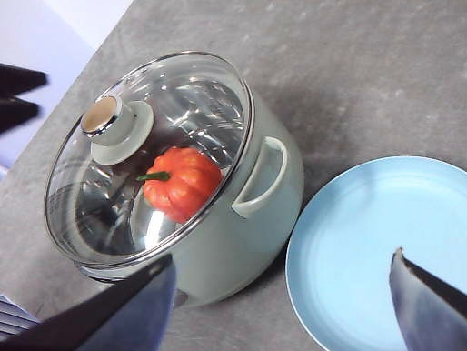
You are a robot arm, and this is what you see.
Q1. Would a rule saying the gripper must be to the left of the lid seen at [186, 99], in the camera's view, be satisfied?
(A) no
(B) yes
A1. (A) no

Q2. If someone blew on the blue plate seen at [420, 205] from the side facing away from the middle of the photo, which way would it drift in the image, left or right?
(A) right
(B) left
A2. (B) left

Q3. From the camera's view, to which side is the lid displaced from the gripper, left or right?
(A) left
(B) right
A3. (A) left

